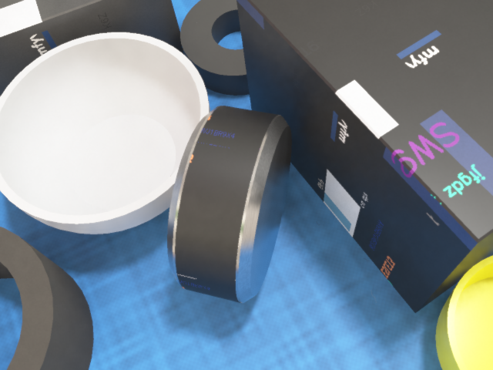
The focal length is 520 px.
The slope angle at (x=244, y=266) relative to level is 69°.
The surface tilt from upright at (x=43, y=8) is 90°.
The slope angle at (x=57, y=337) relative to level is 90°.
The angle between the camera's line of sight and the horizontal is 63°.
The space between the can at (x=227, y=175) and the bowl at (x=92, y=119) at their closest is 0.2 inches.
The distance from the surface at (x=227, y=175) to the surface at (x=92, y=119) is 5.6 inches.
